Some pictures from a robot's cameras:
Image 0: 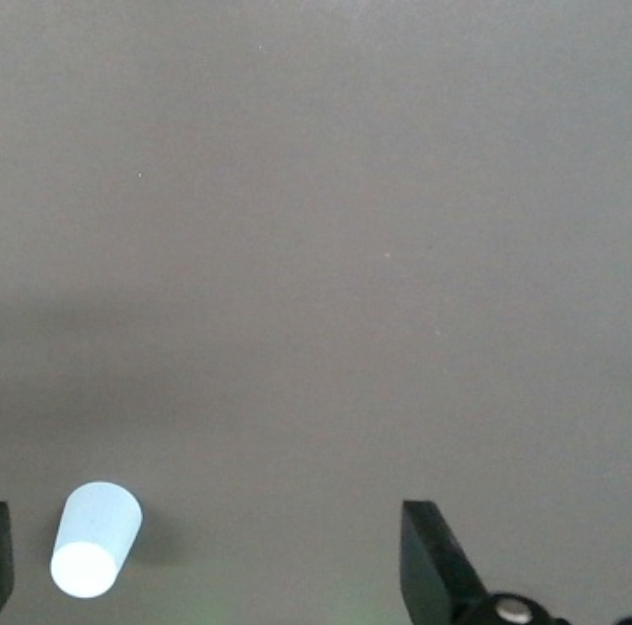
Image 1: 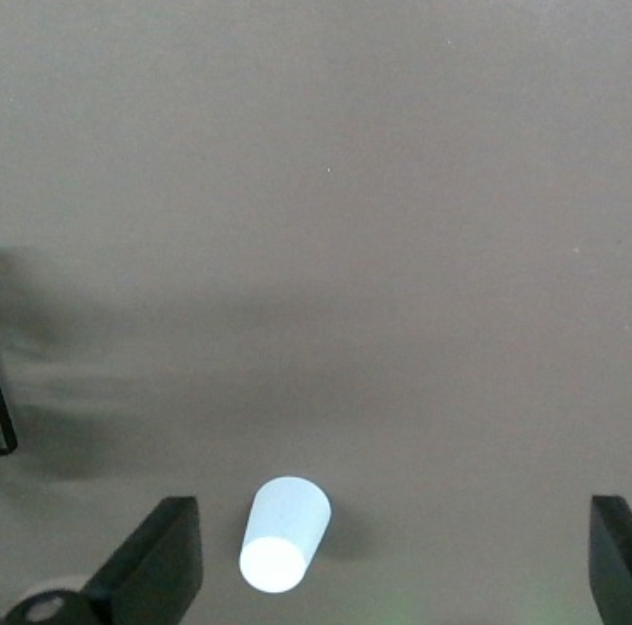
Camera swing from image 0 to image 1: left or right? left
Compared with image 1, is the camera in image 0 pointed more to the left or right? right
